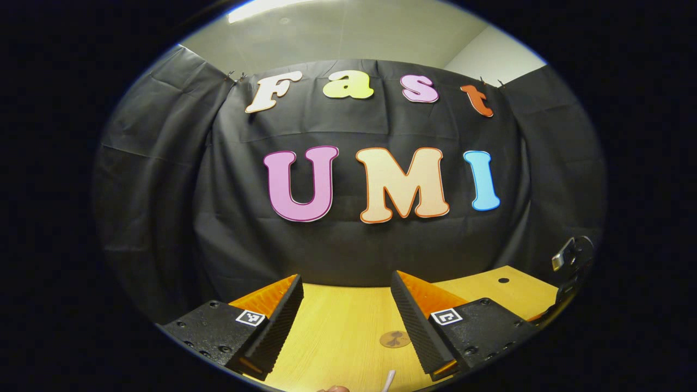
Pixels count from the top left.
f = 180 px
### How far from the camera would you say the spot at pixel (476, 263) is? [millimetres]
599 mm

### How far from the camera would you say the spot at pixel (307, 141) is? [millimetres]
644 mm

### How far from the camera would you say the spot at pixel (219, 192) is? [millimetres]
611 mm

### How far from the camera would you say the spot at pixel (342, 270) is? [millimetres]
650 mm

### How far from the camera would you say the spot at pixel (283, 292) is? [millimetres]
107 mm

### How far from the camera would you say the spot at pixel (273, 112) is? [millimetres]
660 mm

